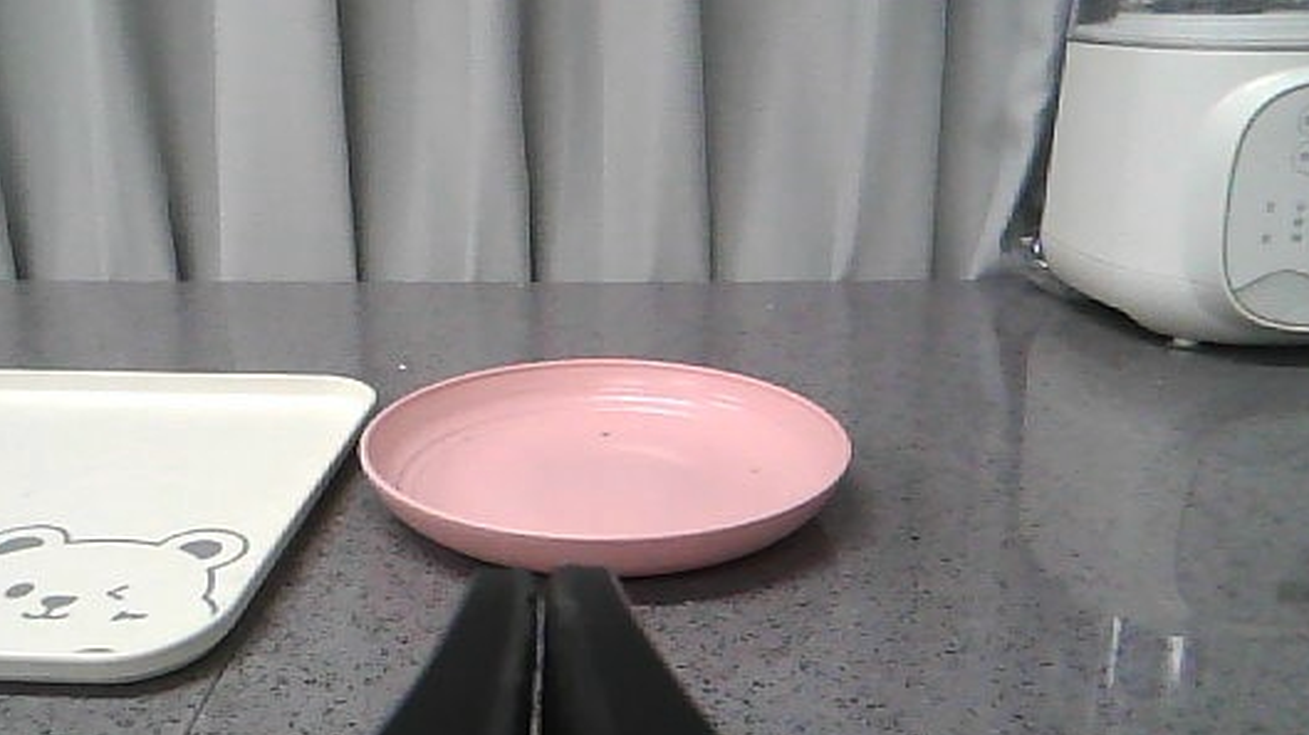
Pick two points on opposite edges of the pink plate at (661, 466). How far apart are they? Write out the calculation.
True size ≈ 18.9 cm
Opposite edges: (364, 466), (847, 466)
Size in pixels = 847 - 364 = 483 px
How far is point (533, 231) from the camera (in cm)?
89.3
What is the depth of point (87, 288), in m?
0.89
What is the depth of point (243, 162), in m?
0.87
